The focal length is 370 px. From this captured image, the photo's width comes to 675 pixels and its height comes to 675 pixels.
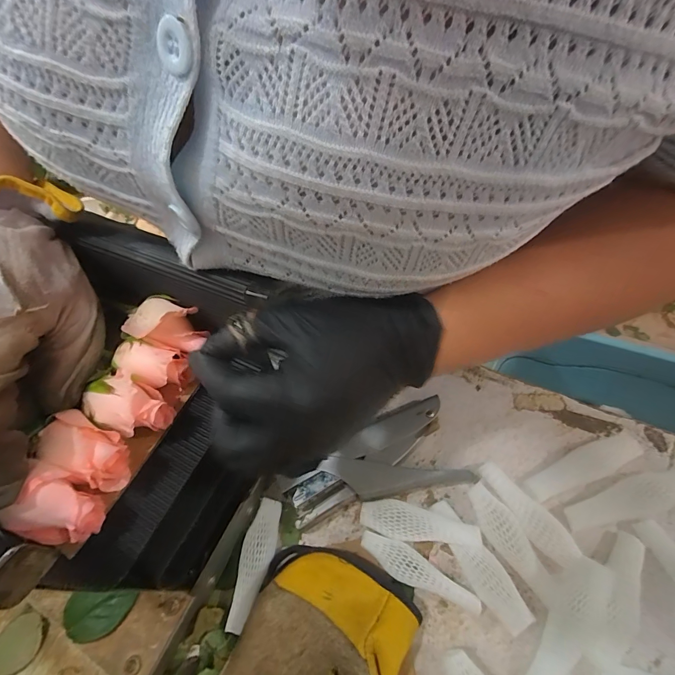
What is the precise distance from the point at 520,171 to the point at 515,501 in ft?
0.807

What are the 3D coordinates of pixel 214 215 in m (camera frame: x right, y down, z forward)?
(-0.051, -0.051, 0.152)

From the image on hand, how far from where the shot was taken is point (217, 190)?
0.141 m

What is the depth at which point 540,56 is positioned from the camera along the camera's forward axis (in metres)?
0.108

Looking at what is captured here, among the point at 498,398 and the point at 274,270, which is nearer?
the point at 274,270

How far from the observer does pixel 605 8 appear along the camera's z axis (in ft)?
0.333

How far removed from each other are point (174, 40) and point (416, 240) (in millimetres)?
102

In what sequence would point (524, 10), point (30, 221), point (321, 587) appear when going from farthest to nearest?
1. point (321, 587)
2. point (30, 221)
3. point (524, 10)

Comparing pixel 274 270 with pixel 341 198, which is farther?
pixel 274 270

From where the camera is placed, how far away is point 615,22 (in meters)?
0.104

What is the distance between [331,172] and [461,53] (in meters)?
0.052

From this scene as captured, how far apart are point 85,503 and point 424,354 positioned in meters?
0.183

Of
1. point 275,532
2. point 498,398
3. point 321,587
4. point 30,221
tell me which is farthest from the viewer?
point 498,398

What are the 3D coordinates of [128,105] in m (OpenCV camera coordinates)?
(-0.075, -0.084, 0.132)

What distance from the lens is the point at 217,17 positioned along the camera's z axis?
0.112 m

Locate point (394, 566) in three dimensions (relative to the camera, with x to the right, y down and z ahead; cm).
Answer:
(4.0, 16.1, 25.6)

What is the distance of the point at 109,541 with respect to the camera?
189mm

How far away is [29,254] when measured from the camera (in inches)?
7.37

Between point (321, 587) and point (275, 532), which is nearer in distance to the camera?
point (321, 587)

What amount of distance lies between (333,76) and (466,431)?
0.956 ft

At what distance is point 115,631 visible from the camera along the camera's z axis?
0.809 feet

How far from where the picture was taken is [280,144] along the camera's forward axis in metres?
0.133

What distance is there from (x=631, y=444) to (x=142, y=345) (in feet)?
1.201
